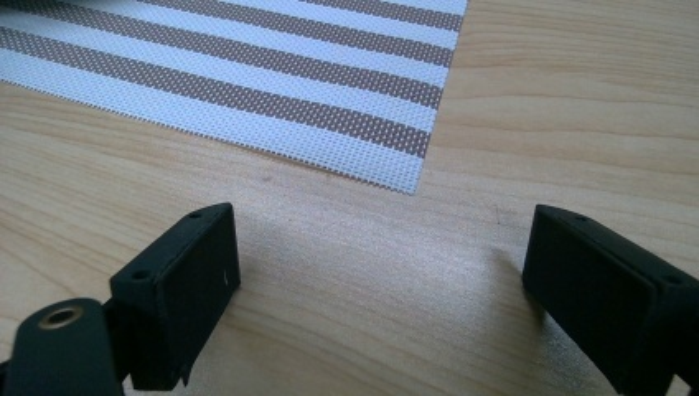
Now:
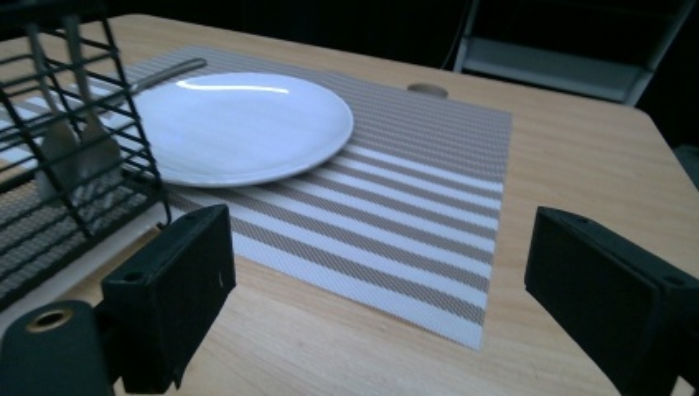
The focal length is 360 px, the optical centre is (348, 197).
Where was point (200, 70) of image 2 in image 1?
out of view
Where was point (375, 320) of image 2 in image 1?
[257, 168]
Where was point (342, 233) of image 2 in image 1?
[218, 44]
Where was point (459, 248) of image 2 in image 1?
[400, 47]
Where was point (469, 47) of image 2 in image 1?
out of view
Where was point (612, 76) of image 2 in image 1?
out of view
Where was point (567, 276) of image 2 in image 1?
on the gripper
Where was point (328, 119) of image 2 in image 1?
out of view
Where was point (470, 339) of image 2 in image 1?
[403, 178]
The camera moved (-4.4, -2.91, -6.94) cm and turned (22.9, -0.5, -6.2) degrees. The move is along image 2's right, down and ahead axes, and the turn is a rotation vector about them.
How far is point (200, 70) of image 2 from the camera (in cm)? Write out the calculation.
In image 1: out of view, so can't triangulate
Estimated depth ≈ 44.1 cm
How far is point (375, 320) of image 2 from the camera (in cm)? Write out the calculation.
In image 1: (257, 168)
Lens distortion: small
With the camera's turn undone = (257, 168) rotated by (-22.9, 0.5, 6.2) degrees = (252, 305)
Disparity in x = 252 - 375 = -123 px
Pixels from centre = 252 - 348 = -96 px
Depth = (focal length * move right - pixels from centre * move ahead) / disparity = (360 * (-4.4) - (-96) * (-6.94)) / (-123) = (-1584 - 666.24) / (-123) = -2250.24 / (-123) = 18.3 cm
